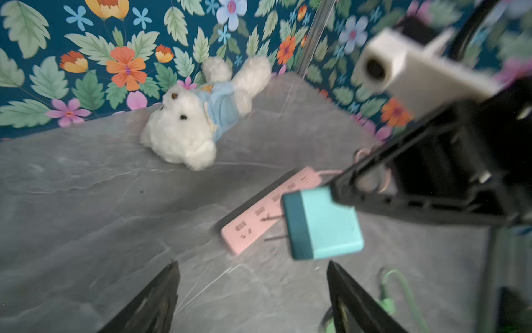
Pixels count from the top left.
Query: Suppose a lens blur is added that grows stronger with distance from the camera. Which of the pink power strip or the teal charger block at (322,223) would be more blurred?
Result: the pink power strip
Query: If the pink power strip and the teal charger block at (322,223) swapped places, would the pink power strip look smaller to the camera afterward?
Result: no
